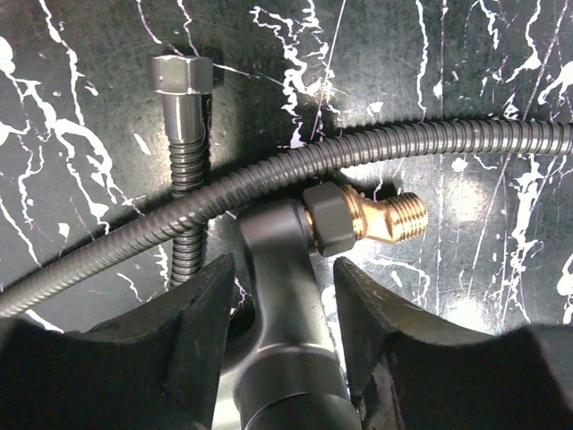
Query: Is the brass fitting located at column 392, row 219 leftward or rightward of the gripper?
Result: Right
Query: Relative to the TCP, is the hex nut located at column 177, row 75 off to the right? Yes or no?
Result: No
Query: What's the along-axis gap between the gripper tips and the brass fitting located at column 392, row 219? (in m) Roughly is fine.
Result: Approximately 0.01 m
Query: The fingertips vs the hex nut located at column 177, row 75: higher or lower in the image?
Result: Lower
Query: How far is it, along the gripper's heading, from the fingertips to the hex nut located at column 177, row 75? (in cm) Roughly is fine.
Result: Approximately 3 cm
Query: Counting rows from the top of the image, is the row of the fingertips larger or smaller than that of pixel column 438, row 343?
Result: Smaller
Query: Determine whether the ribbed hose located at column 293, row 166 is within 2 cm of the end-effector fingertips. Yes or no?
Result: No
